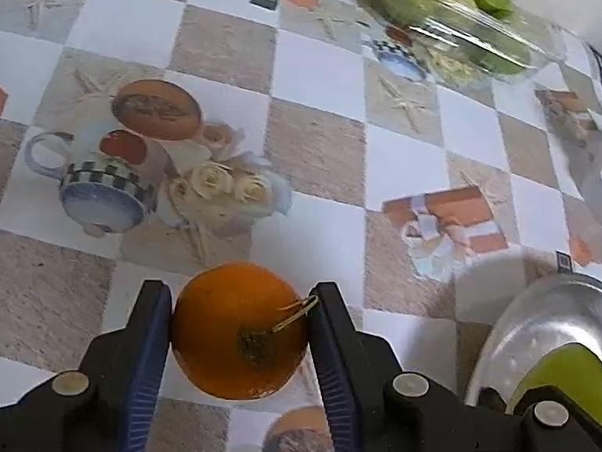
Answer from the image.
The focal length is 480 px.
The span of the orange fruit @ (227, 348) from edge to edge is 3.5 centimetres.
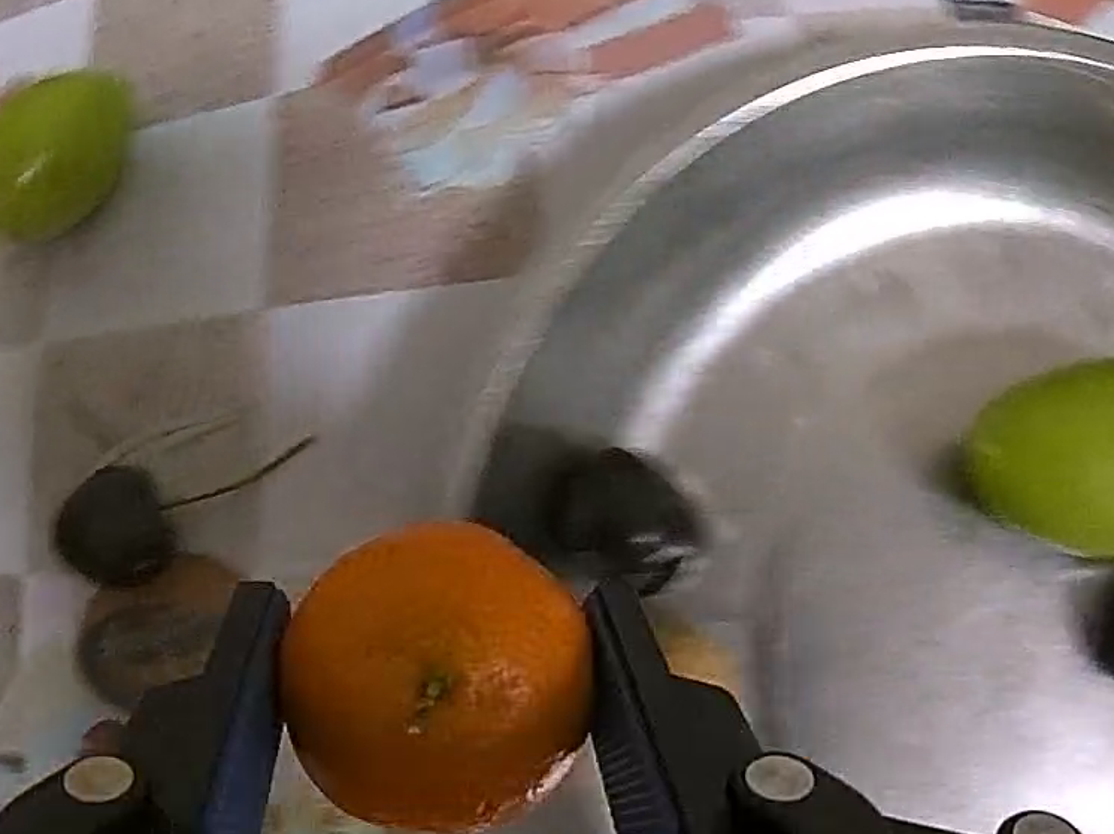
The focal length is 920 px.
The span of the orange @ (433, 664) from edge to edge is 3.7 centimetres.
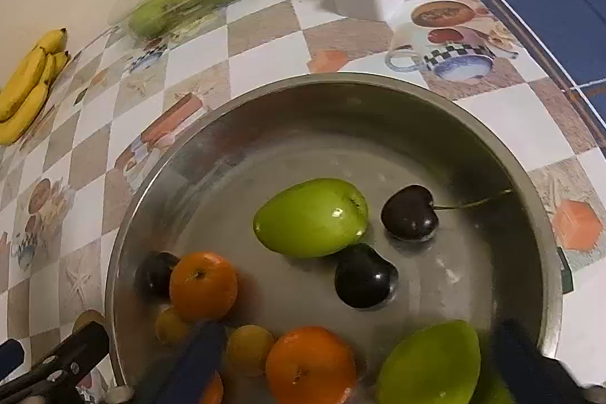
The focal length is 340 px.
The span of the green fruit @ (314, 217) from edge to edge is 3.5 centimetres.
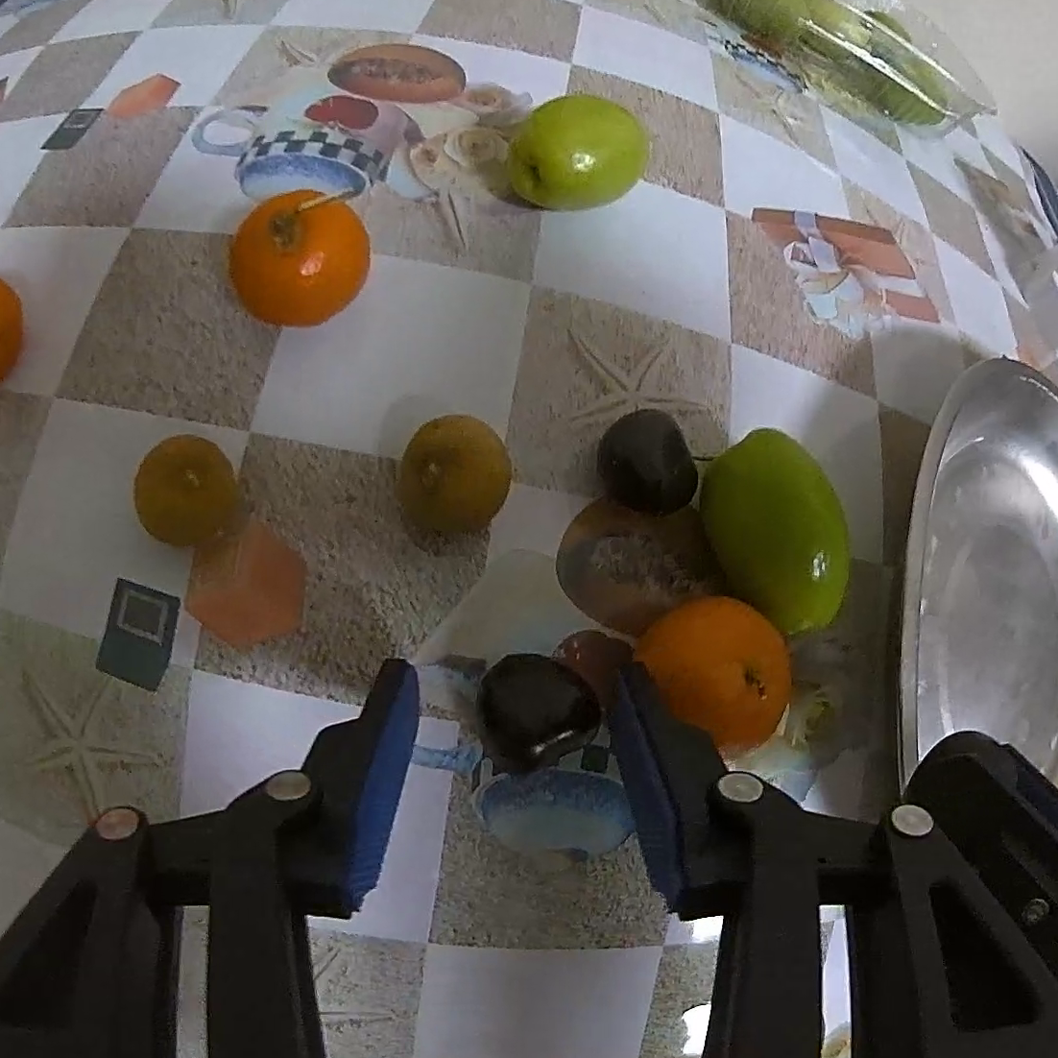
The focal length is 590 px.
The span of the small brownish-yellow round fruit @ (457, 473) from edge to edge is 2.5 centimetres.
